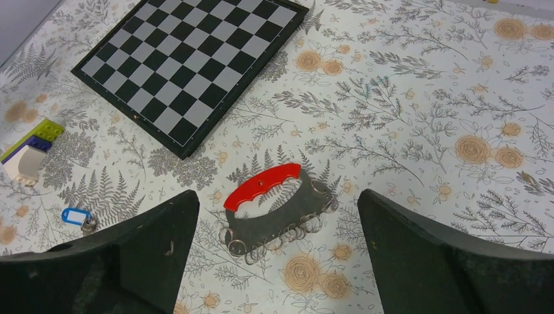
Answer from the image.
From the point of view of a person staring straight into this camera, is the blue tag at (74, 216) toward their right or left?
right

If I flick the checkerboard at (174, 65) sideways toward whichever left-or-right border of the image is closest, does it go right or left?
left

